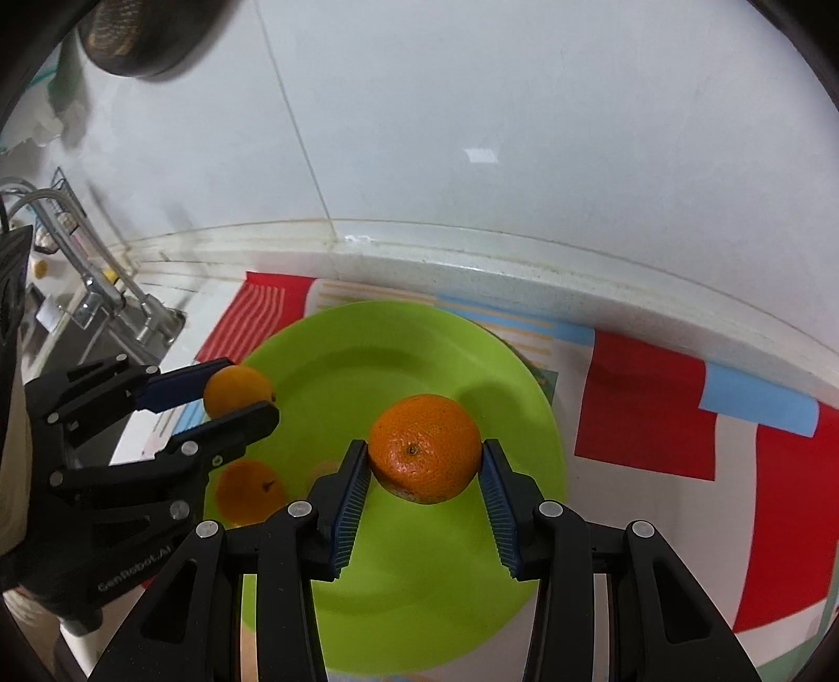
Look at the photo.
If the larger orange @ (423, 446) should be pushed toward the yellow fruit @ (234, 387), do the fingers go on its right or left side in the camera image?
=> Right
After turning this image a quarter turn counterclockwise, is the larger orange @ (423, 446) below or above the yellow fruit @ (234, 387)?
=> Above
